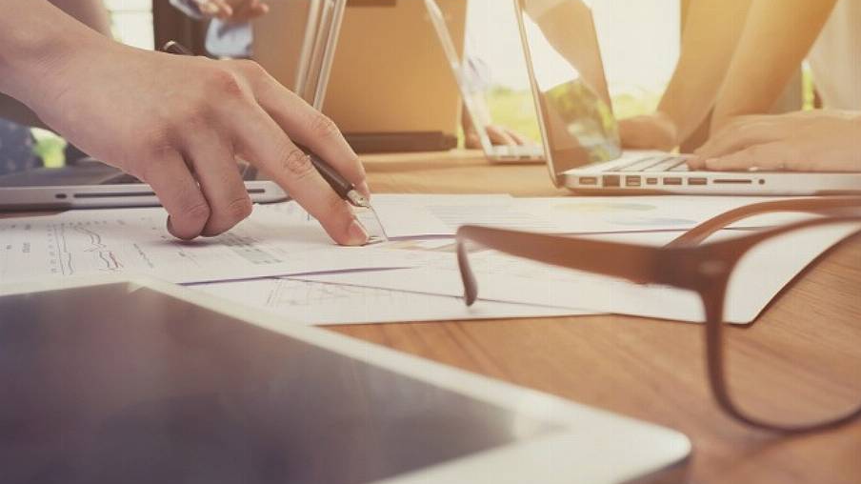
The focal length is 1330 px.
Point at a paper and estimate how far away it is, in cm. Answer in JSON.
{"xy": [609, 290], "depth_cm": 64.6}
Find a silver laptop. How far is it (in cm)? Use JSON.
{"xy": [477, 96], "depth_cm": 169.7}
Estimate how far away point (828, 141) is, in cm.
108.3
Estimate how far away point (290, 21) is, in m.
1.67
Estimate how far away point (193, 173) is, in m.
0.79
